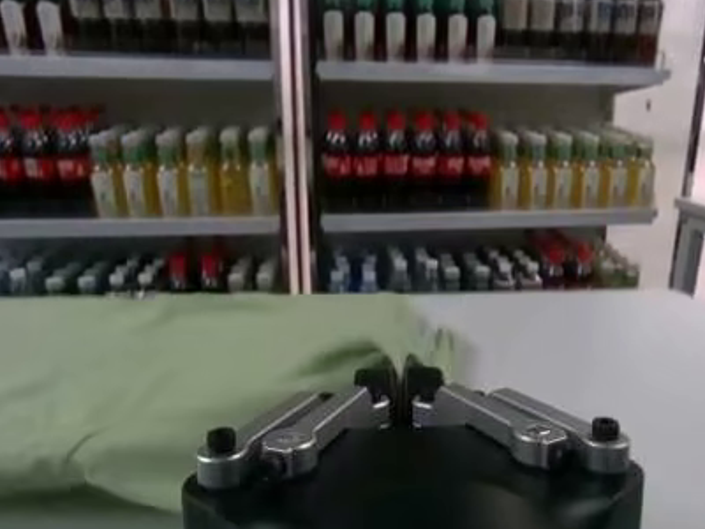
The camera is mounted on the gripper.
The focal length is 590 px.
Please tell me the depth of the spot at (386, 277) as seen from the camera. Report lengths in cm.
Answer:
154.4 cm
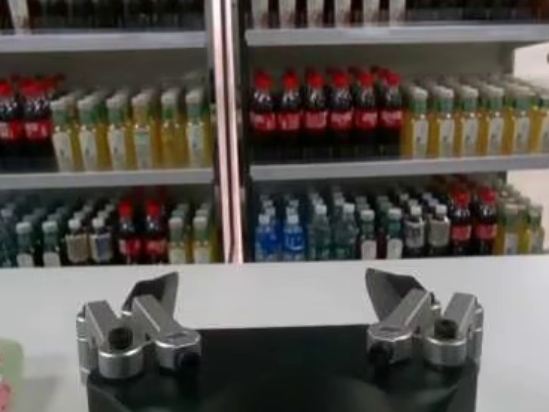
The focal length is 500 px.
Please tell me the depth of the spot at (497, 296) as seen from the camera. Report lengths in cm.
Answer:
49.1 cm
